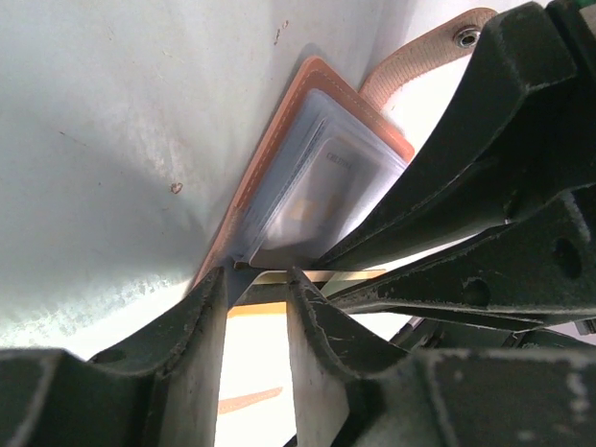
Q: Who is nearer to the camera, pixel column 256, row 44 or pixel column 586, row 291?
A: pixel column 586, row 291
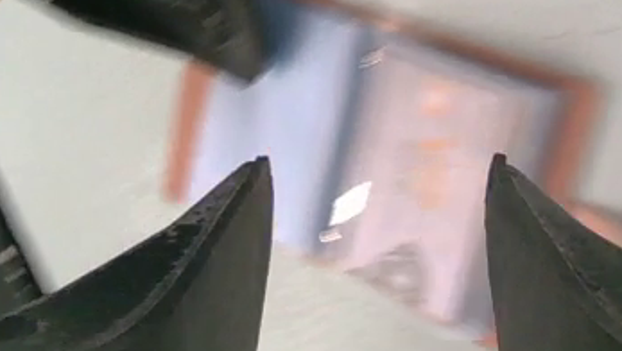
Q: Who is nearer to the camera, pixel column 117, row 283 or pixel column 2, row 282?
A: pixel column 117, row 283
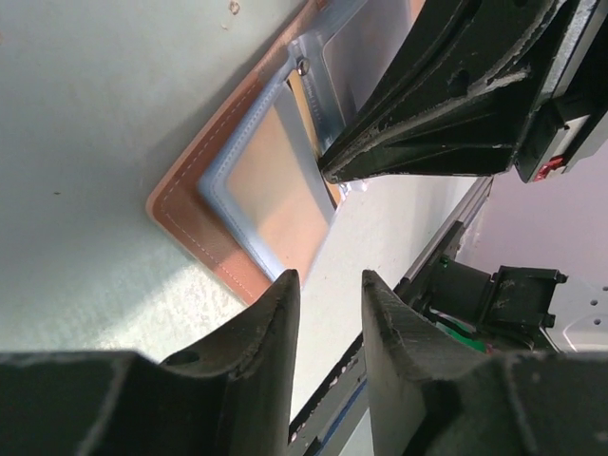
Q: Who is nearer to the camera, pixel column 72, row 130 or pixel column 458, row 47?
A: pixel column 72, row 130
